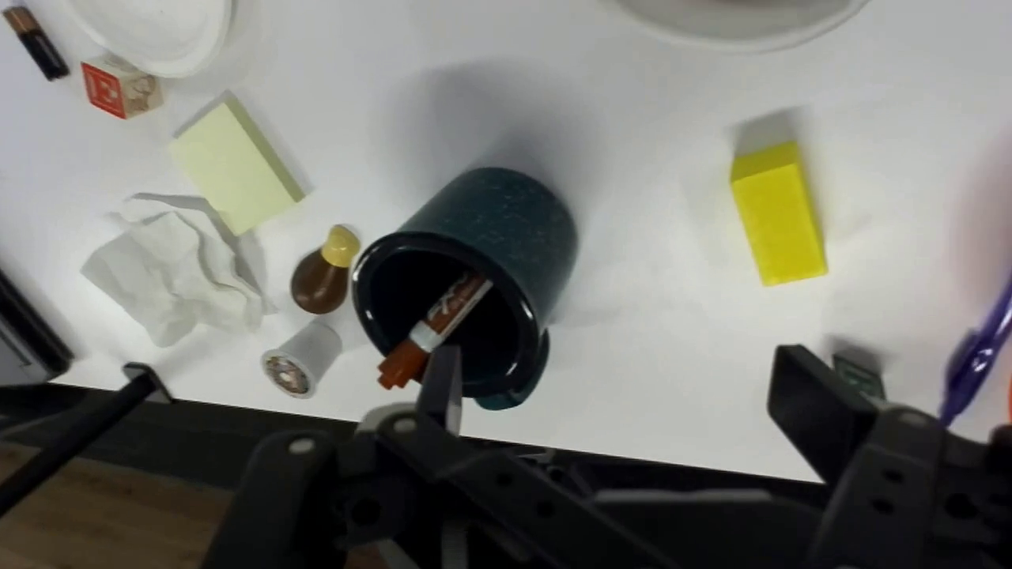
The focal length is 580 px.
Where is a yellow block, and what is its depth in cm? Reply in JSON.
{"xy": [779, 220], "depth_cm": 26.6}
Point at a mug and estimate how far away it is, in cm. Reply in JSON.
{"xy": [514, 222], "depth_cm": 29.0}
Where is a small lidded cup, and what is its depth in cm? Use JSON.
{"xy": [305, 356], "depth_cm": 44.4}
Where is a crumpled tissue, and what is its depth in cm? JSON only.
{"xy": [170, 273], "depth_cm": 48.4}
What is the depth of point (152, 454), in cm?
243.0
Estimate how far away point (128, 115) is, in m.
0.382
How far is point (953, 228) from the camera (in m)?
0.269
